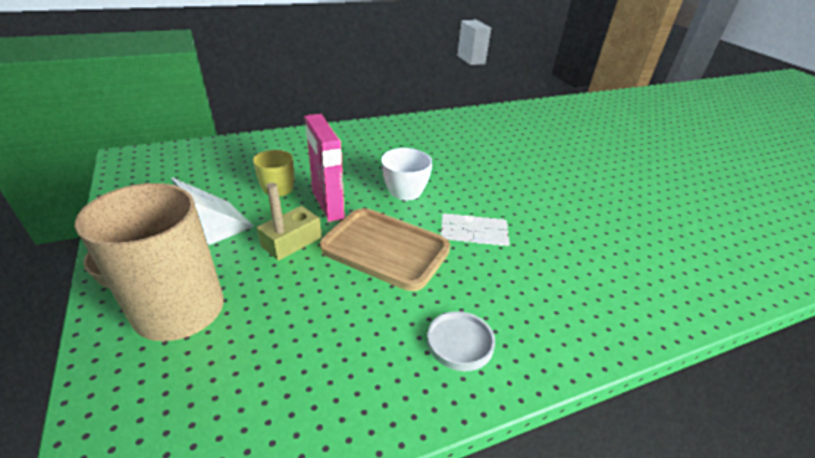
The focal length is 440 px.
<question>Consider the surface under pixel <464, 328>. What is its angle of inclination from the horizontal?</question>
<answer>Roughly 2 degrees.</answer>
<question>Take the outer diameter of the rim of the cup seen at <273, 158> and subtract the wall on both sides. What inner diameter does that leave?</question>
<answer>Roughly 4.9 cm.</answer>
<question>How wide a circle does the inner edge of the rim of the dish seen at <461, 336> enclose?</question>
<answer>Roughly 6.0 cm.</answer>
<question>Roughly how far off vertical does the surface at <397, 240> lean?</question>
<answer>Roughly 90 degrees.</answer>
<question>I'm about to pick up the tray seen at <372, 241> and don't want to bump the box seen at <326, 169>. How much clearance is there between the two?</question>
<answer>Roughly 0.9 cm.</answer>
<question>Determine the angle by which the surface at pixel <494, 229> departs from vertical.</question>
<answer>Roughly 90 degrees.</answer>
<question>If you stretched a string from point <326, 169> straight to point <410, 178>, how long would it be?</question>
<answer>Roughly 11.7 cm.</answer>
